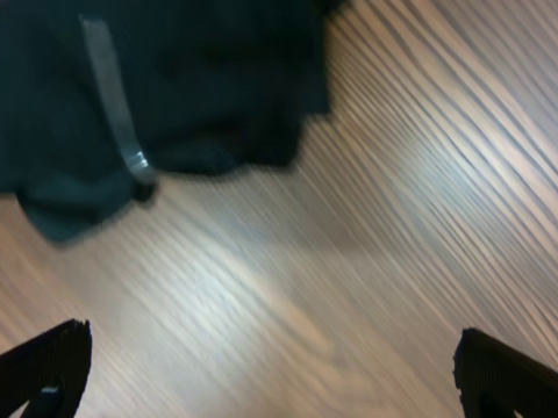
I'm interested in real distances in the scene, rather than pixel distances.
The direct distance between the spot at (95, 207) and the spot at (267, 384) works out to 16 centimetres.
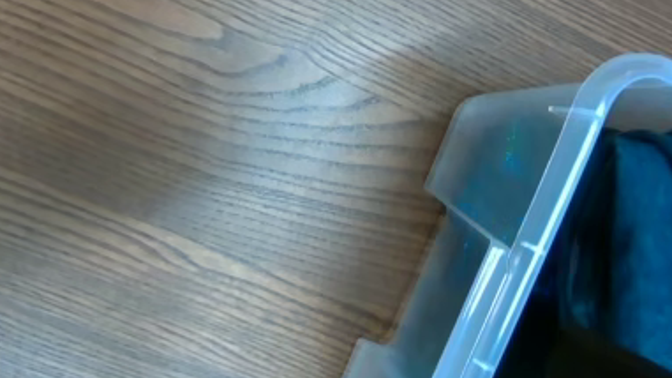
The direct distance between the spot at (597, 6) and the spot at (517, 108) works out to 12 centimetres.
